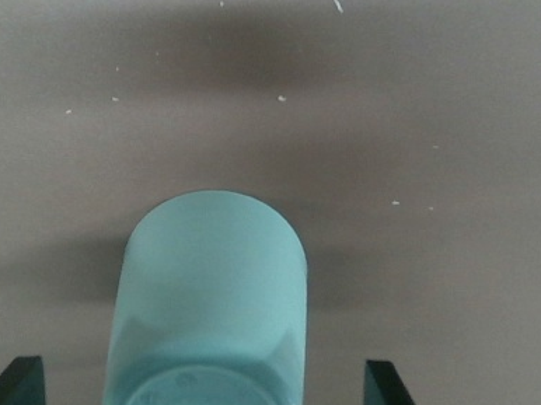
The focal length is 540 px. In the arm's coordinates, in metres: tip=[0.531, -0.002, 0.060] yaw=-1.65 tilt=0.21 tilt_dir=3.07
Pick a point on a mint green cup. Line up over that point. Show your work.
Mint green cup: pixel (203, 345)
Where the gripper would land: (210, 373)
Error right in the image: about -0.001 m
Error up in the image: about 0.021 m
Image right, in the arm's axes = (cos(yaw), sin(yaw)) = (cos(-1.65), sin(-1.65)) = (-0.079, -0.997)
Image up, in the arm's axes = (-sin(yaw), cos(yaw)) = (0.997, -0.079)
Move = error right * image right + error up * image up = -0.001 * (-0.079, -0.997) + 0.021 * (0.997, -0.079) = (0.021, -0.001) m
Goal = tip + move = (0.531, -0.002) + (0.021, -0.001) = (0.552, -0.003) m
Distance to move = sqrt(0.021^2 + (-0.001)^2) = 0.021 m
Lined up to begin with (within 0.02 m)? 0.021 >= 0.02, so no
